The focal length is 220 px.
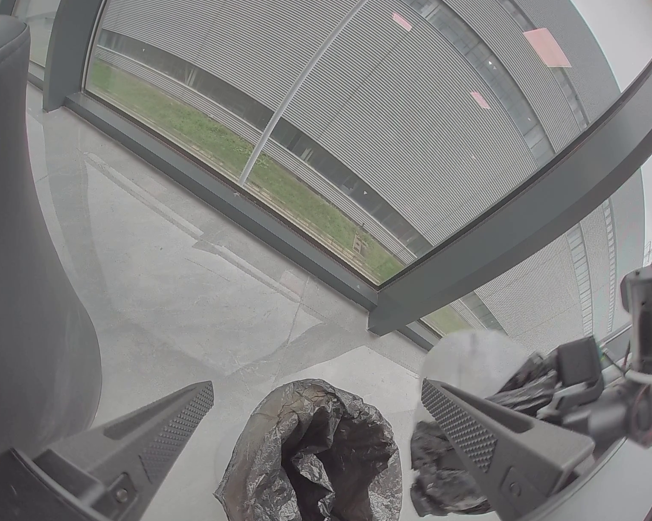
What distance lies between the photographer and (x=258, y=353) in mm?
459

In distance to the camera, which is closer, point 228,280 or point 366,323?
point 228,280

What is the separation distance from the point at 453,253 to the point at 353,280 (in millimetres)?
337

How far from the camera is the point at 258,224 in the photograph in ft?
2.08

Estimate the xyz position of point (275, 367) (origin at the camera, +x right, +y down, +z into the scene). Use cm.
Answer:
(-11.6, 24.5, 46.3)

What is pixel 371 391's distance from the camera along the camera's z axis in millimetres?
594

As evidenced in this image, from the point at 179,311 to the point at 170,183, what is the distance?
0.40 metres

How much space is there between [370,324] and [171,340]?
0.60m

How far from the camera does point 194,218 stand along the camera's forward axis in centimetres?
54.6

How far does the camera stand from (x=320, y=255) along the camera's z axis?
0.73m

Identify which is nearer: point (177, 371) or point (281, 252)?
point (177, 371)

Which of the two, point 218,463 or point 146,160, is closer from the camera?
point 218,463

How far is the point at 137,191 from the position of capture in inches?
18.11

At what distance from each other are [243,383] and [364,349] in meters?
0.41

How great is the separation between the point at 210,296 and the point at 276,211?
339mm

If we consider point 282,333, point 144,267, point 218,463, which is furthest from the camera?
point 282,333

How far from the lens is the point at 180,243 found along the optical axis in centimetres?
48.1

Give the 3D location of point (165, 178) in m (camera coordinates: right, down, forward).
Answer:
(-0.471, -0.251, 0.544)

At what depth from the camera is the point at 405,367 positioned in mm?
755

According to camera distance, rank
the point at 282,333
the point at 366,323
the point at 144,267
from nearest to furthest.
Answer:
the point at 144,267 < the point at 282,333 < the point at 366,323

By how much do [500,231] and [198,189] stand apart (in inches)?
33.07

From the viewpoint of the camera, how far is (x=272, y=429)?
183 millimetres

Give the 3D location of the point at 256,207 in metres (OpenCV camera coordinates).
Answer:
(-0.215, -0.166, 0.662)
